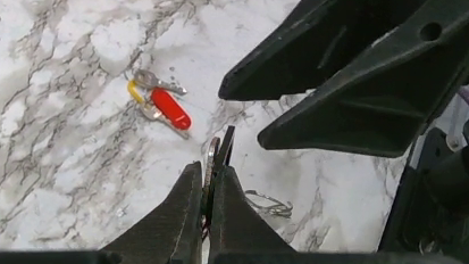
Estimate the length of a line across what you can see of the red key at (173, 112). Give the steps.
Real size ~ 5.0 cm
Endpoints: (153, 89), (187, 128)
Size in pixels = sqrt((187 - 153)**2 + (128 - 89)**2) = 52 px
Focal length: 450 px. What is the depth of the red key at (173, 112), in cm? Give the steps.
Depth = focal length * real size / size in pixels = 450 * 5.0 / 52 = 43.3 cm
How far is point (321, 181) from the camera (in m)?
0.457
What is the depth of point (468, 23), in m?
0.180
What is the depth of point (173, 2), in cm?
51.0
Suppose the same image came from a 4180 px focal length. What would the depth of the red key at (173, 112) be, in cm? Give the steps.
Depth = focal length * real size / size in pixels = 4180 * 5.0 / 52 = 401.9 cm
